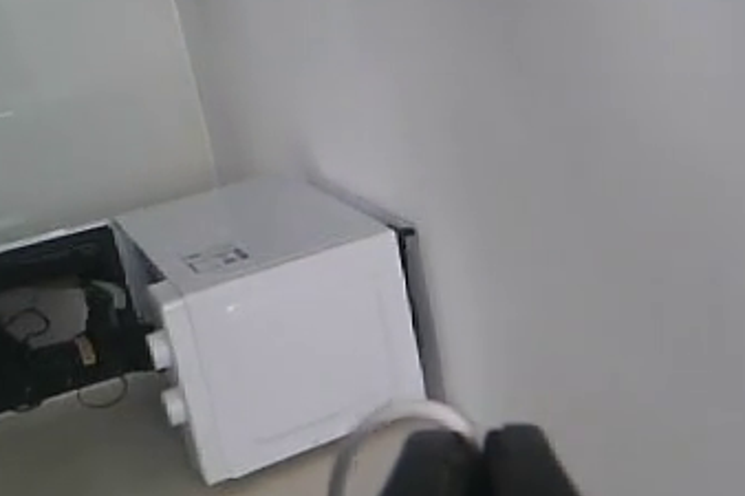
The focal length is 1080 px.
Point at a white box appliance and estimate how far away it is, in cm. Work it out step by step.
Pixel: (272, 287)
Opposite edges: (153, 353), (404, 285)
Apparent size = sqrt((404 - 153)^2 + (353 - 285)^2) = 260 px
Real size: about 30.9 cm
Distance from the camera = focal length * real size / apparent size = 1080 * 30.9 / 260 = 128.4 cm
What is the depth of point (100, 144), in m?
2.067
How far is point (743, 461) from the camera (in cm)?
85.5
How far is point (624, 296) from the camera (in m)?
0.943
